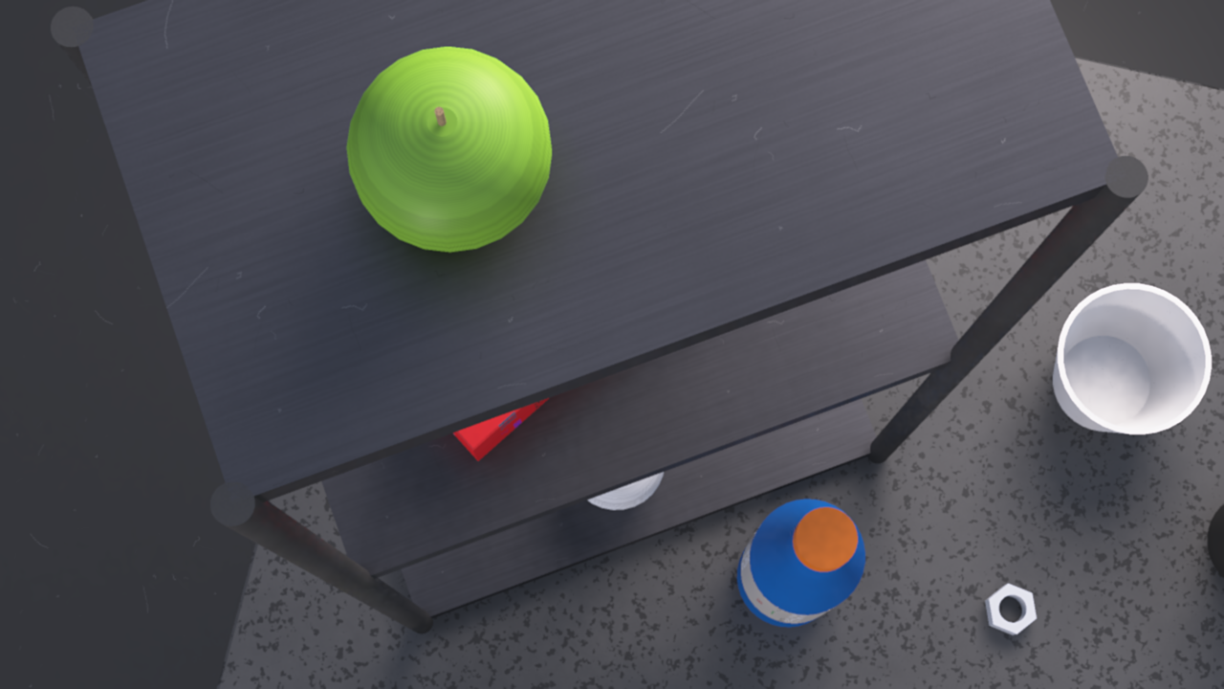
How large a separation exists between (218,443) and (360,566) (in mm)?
268

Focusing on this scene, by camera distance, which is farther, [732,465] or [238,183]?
[732,465]

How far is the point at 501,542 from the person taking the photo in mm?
1201

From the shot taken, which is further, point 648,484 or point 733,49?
point 648,484

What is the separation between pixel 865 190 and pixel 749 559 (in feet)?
1.640

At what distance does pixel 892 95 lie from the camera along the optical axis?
635mm

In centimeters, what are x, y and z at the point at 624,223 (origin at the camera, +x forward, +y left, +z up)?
(62.7, -0.4, 3.7)

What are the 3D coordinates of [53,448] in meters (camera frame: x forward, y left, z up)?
(2.007, 0.551, -0.102)

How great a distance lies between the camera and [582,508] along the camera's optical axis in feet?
3.952

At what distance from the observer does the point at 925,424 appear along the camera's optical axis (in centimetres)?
123.1

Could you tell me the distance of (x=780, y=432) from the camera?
47.76 inches

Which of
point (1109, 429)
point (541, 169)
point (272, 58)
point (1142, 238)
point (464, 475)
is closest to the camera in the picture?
point (541, 169)

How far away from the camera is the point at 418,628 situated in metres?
1.159

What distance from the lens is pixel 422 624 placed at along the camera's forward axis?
1155 mm

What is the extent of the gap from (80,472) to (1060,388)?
3.716 feet

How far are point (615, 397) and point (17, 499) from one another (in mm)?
1235

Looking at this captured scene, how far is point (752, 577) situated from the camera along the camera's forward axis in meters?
1.102
